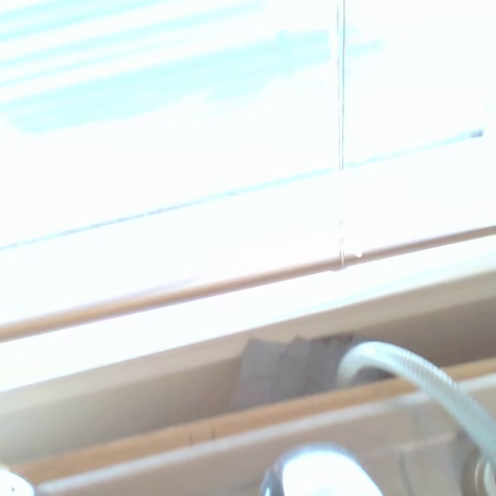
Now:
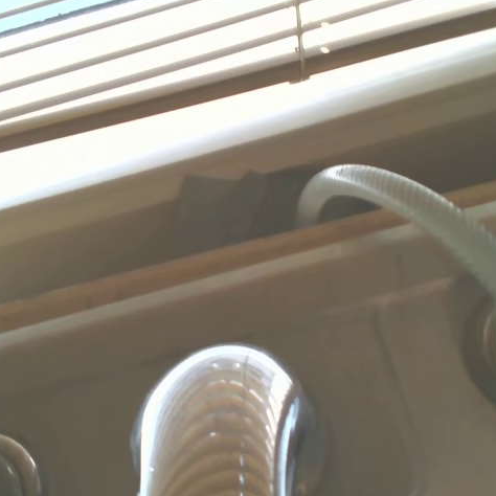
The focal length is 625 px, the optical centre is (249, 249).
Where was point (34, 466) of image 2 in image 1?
out of view
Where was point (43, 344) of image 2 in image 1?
[164, 470]
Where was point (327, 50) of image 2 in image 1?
[360, 255]
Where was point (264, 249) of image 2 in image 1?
[317, 403]
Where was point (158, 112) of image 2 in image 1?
[235, 293]
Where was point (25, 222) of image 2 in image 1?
[124, 370]
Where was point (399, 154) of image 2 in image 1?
[414, 325]
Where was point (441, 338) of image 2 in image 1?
[446, 476]
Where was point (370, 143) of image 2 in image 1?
[392, 317]
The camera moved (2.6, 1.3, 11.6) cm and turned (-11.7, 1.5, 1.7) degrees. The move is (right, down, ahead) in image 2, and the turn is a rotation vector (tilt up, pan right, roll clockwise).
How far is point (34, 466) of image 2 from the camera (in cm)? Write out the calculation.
Same point in image 1: out of view, so can't triangulate
Estimated depth ≈ 22.2 cm
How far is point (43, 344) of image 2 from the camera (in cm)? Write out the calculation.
Same point in image 1: (164, 470)
Lens distortion: small
With the camera's turn undone = (164, 470) rotated by (11.7, -1.5, -1.7) degrees = (156, 337)
Disparity in x = 156 - 43 = 113 px
Pixels from centre = 156 - 249 = -93 px
Depth = (focal length × move right - pixels from centre × move ahead) / disparity = (625 × 2.6 - (-93) × 11.6) / 113 = (1625 - (-1078.8)) / 113 = 2703.8 / 113 = 23.9 cm
